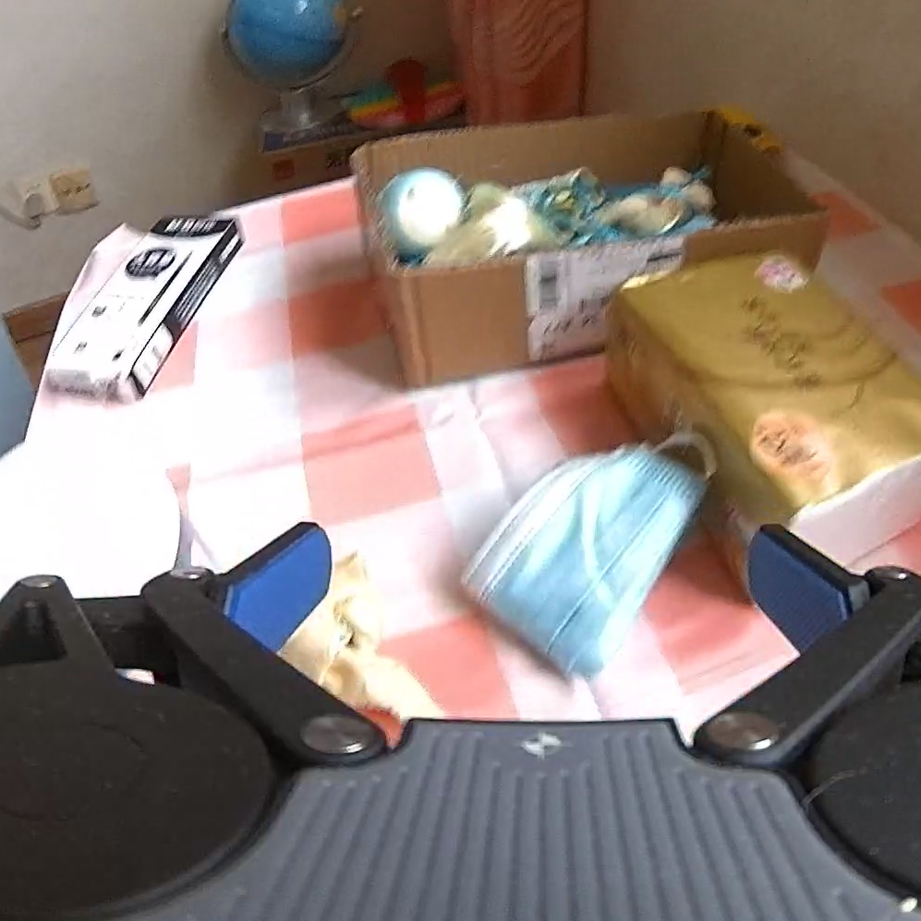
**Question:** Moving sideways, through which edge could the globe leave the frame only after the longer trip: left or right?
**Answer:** right

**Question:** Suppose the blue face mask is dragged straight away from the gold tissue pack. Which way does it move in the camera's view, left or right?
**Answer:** left

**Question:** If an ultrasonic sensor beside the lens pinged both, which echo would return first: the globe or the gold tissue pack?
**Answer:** the gold tissue pack

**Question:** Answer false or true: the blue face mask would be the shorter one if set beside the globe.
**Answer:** true

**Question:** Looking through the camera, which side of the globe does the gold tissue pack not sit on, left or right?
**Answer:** left

